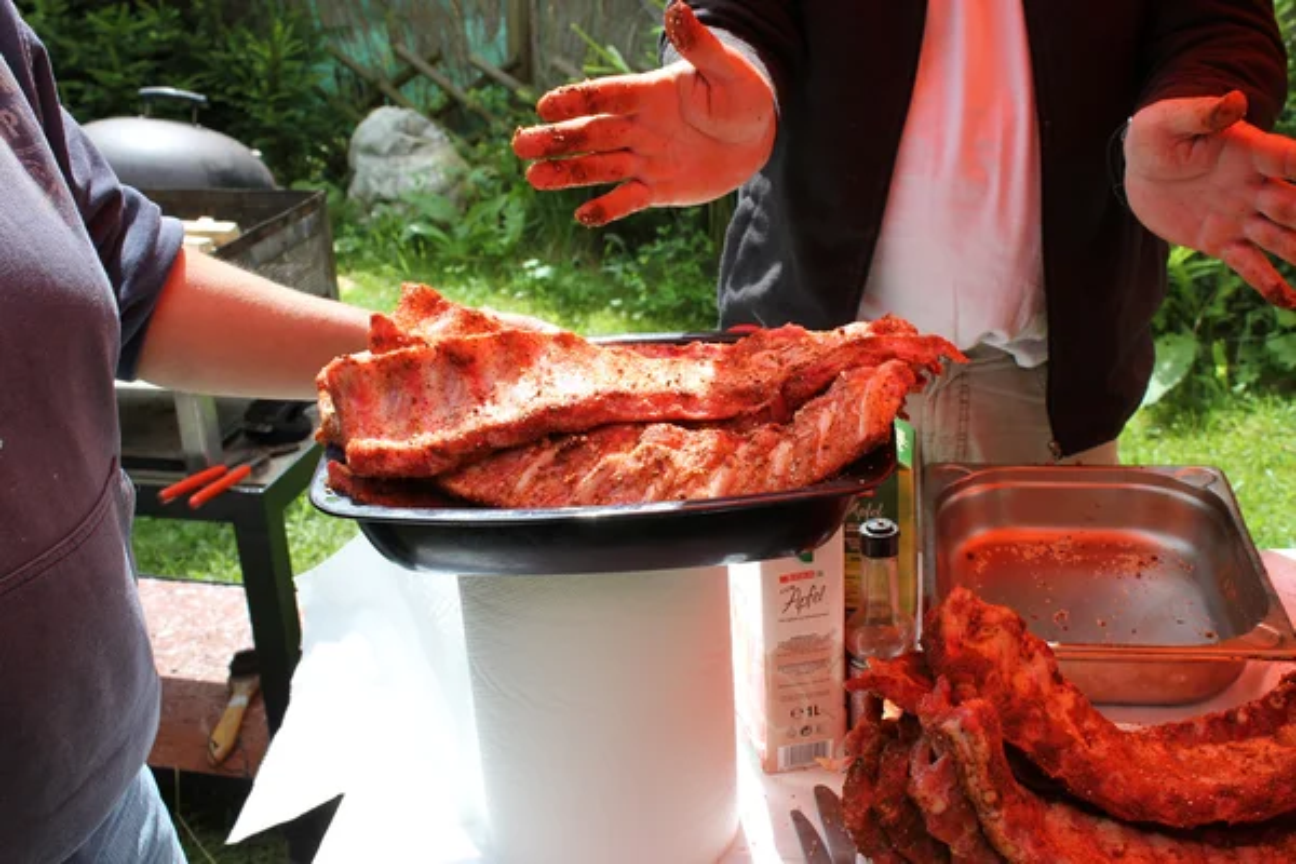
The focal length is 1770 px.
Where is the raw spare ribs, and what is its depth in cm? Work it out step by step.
Pixel: (608, 407)
Opposite edges: (322, 415), (962, 359)
Span in the image = sqrt((962 - 322)^2 + (415 - 359)^2) = 642 px
Real span ≈ 40.3 cm
Distance from the camera = focal length * real span / span in the image = 1770 * 40.3 / 642 = 111.1 cm
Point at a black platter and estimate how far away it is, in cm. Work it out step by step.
Pixel: (614, 523)
Opposite edges: (316, 506), (895, 467)
Span in the image = sqrt((895 - 316)^2 + (506 - 467)^2) = 580 px
Real span ≈ 33.7 cm
Distance from the camera = focal length * real span / span in the image = 1770 * 33.7 / 580 = 102.8 cm
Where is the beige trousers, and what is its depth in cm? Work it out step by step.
Pixel: (990, 415)
Opposite edges: (910, 398), (1115, 443)
Span in the image = sqrt((1115 - 910)^2 + (443 - 398)^2) = 210 px
Real span ≈ 20.0 cm
Distance from the camera = focal length * real span / span in the image = 1770 * 20.0 / 210 = 168.6 cm
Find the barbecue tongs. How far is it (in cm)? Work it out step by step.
Pixel: (219, 478)
Opposite edges: (158, 500), (297, 446)
Span in the image = sqrt((297 - 158)^2 + (500 - 446)^2) = 149 px
Real span ≈ 14.8 cm
Distance from the camera = focal length * real span / span in the image = 1770 * 14.8 / 149 = 175.8 cm
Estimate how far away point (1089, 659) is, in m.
1.217
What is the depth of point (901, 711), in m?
1.109
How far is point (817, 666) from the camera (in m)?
1.218
